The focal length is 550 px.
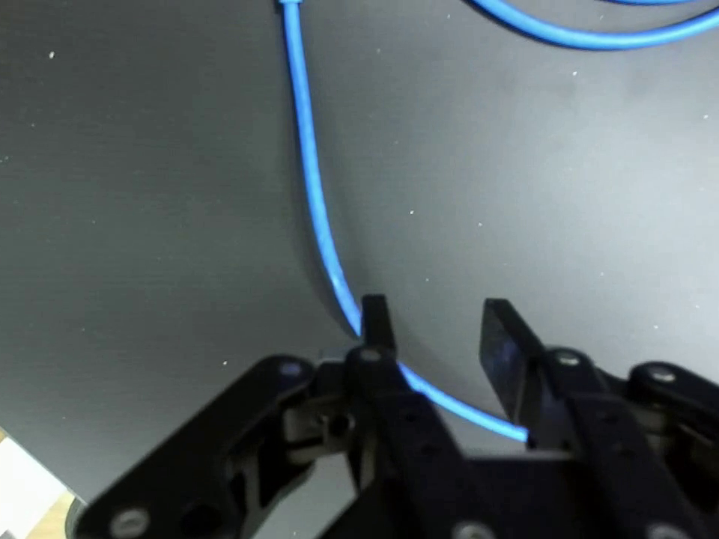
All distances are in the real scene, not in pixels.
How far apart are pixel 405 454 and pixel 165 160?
17.1cm

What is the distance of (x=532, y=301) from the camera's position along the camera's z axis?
0.246 m

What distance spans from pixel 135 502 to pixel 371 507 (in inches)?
1.39

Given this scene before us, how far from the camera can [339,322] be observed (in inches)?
9.45

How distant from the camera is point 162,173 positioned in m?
0.218

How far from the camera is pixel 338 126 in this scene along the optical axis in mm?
220

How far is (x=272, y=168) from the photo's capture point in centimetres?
22.1

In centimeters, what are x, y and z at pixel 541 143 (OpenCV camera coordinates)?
(7.5, -5.2, 23.0)

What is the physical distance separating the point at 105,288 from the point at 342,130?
119 mm

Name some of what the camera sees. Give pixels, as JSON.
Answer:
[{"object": "cable", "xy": [314, 197]}]

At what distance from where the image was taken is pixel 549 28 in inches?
8.32

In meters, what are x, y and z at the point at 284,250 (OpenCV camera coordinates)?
(-0.031, -0.008, 0.230)

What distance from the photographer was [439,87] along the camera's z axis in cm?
22.1

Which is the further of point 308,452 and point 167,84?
point 167,84

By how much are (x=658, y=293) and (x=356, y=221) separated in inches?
5.49

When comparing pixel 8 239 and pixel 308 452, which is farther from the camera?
pixel 8 239

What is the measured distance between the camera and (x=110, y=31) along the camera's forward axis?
0.670 feet
